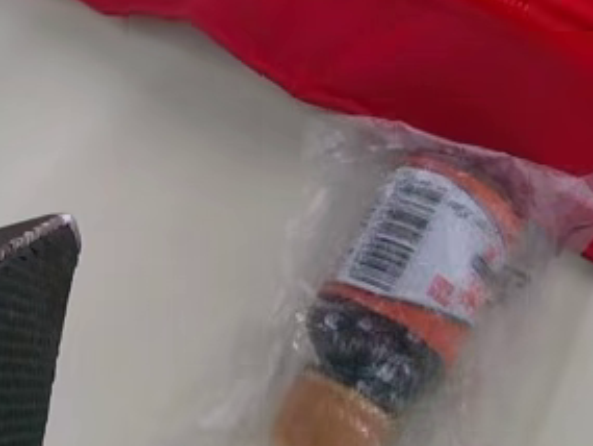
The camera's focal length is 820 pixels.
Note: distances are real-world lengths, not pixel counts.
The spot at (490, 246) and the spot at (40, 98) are 4.6 inches apart.
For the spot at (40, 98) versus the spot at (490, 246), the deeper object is the spot at (40, 98).
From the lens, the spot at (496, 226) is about 6.4 inches away.
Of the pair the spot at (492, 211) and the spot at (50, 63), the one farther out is the spot at (50, 63).
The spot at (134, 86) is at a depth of 7.9 inches.
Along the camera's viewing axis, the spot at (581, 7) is 6.7 inches out.
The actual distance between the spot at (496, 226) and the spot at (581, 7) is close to 2.0 inches.
